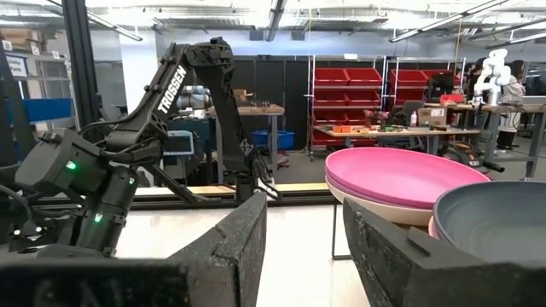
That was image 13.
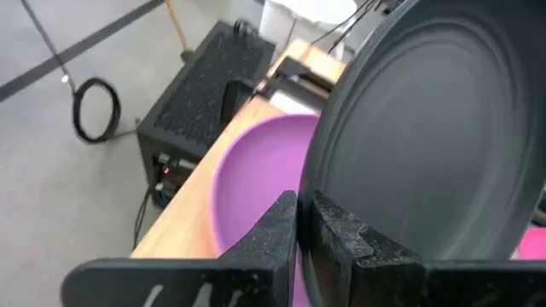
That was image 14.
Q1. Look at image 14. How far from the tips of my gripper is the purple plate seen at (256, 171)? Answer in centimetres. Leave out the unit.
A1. 13.2

